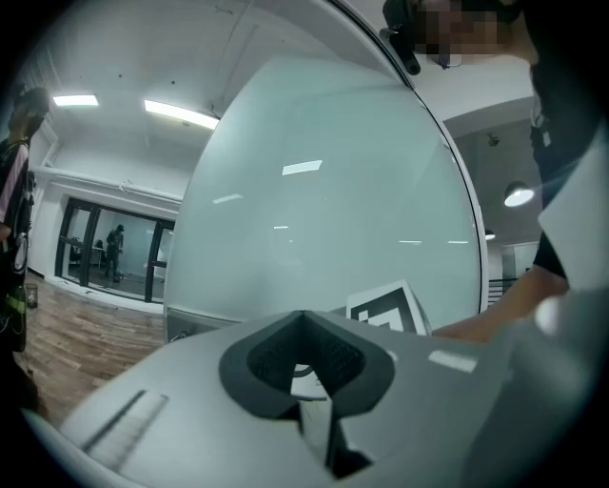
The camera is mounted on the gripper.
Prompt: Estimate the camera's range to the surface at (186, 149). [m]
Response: About 2.15 m.

